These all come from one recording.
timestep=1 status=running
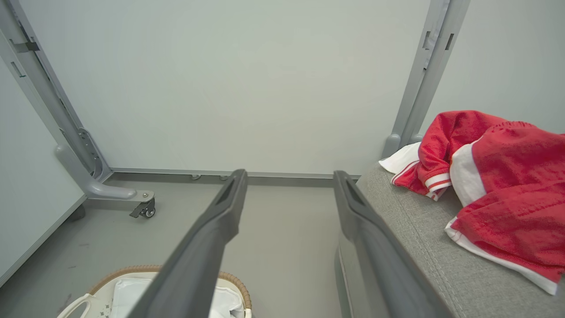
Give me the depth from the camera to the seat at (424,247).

24.3 centimetres.

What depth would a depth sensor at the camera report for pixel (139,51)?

53.5 centimetres.

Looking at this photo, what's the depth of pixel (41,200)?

52.6 centimetres.

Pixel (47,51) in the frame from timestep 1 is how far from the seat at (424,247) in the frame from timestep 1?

92.7 centimetres.

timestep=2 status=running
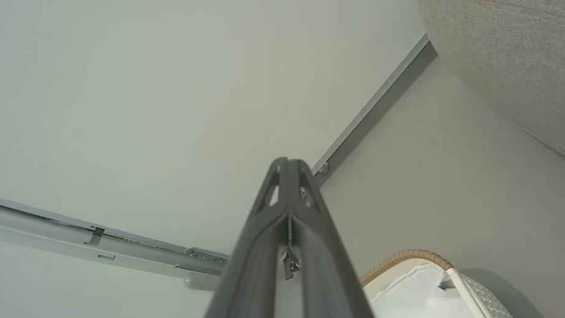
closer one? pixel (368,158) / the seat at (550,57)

The seat at (550,57).

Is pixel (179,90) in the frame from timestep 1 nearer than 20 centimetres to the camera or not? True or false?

False.

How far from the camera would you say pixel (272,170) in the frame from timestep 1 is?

74.0 centimetres.

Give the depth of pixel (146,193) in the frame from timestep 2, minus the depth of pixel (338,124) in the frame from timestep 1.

14.2 centimetres.

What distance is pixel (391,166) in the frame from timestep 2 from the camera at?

69.0 centimetres.

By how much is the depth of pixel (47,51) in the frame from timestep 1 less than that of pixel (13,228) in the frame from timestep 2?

11.6 centimetres.

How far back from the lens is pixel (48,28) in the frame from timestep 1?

50.4 centimetres.

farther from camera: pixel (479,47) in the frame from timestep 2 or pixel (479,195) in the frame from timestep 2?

Pixel (479,195) in the frame from timestep 2.

